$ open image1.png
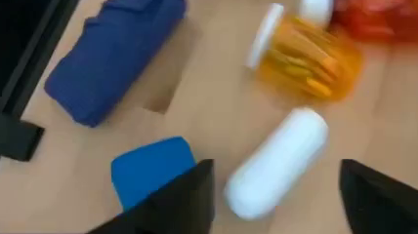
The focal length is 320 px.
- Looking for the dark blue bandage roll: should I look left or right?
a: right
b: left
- b
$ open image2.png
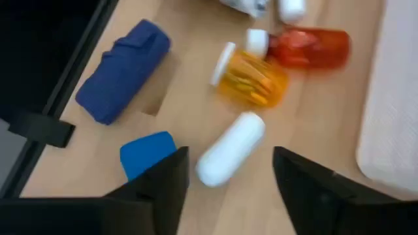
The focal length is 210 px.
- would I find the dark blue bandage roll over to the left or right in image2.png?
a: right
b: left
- b
